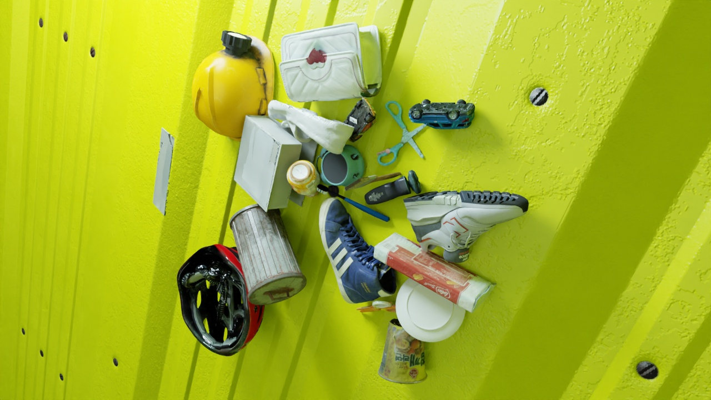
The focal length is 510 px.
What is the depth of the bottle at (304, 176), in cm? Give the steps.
Edge pixels: (303, 159), (303, 195)
Actual size across the line of sight ≈ 7.7 cm
Size in pixels = 195 − 159 = 36 px
Distance = focal length × actual size / size in pixels = 510 × 7.7 / 36 = 109.1 cm
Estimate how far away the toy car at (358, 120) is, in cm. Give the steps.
Edge pixels: (374, 112), (349, 139)
Actual size across the line of sight ≈ 7.6 cm
Size in pixels = √((374 − 349)² + (139 − 112)²) = 37 px
Distance = focal length × actual size / size in pixels = 510 × 7.6 / 37 = 104.8 cm
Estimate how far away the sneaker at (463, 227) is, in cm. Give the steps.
Edge pixels: (407, 214), (528, 209)
Actual size across the line of sight ≈ 21.7 cm
Size in pixels = √((528 − 407)² + (214 − 209)²) = 121 px
Distance = focal length × actual size / size in pixels = 510 × 21.7 / 121 = 91.5 cm
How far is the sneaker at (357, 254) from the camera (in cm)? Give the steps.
Edge pixels: (332, 197), (370, 301)
Actual size across the line of sight ≈ 22.8 cm
Size in pixels = √((370 − 332)² + (301 − 197)²) = 111 px
Distance = focal length × actual size / size in pixels = 510 × 22.8 / 111 = 104.8 cm
